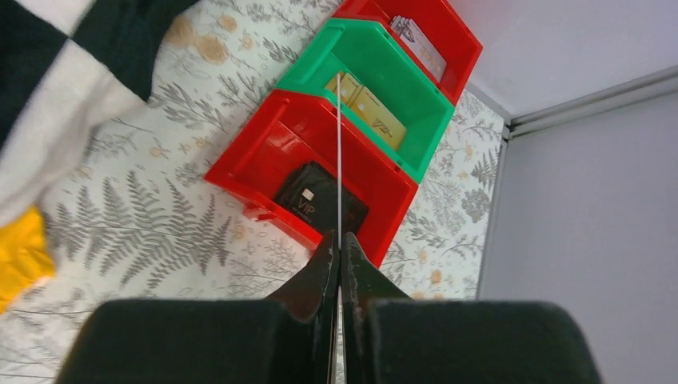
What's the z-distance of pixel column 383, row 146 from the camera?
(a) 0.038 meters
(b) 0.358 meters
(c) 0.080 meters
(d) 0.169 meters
b
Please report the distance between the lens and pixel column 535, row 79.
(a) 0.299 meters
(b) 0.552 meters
b
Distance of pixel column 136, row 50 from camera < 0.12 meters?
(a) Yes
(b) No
b
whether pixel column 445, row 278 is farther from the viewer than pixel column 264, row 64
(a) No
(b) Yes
b
